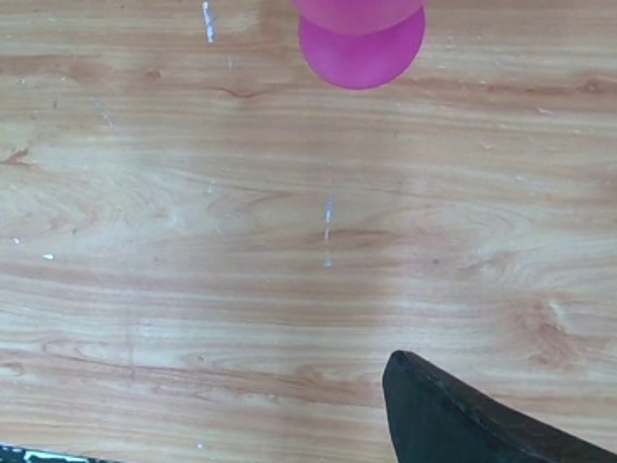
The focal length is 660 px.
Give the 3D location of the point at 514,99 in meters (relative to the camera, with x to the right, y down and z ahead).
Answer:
(0.118, -0.076, 0.413)

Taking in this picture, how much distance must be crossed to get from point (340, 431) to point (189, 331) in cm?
11.6

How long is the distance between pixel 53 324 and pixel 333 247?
0.647ft

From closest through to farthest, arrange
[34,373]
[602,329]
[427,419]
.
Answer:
[427,419]
[602,329]
[34,373]

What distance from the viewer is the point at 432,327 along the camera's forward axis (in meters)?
0.415

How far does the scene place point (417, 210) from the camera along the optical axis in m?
0.416

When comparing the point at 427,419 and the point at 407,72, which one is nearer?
the point at 427,419

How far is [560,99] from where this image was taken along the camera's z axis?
0.411 m

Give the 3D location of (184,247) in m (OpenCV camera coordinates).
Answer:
(-0.081, 0.011, 0.427)

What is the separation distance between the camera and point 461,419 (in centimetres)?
10.8

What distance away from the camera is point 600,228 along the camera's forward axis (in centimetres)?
40.9

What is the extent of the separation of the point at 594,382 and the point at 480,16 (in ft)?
0.739

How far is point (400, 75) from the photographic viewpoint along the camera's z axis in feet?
1.369

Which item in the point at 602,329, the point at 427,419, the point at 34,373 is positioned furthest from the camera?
the point at 34,373

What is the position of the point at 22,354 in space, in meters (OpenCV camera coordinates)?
(-0.199, 0.086, 0.435)

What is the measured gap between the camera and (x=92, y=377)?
431 mm

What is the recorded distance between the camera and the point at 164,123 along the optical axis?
428 millimetres

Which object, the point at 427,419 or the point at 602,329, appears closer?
the point at 427,419

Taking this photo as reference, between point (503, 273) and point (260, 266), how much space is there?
146mm

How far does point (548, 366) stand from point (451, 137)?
0.486 ft

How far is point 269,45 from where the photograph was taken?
42.4 centimetres

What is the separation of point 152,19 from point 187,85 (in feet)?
0.163
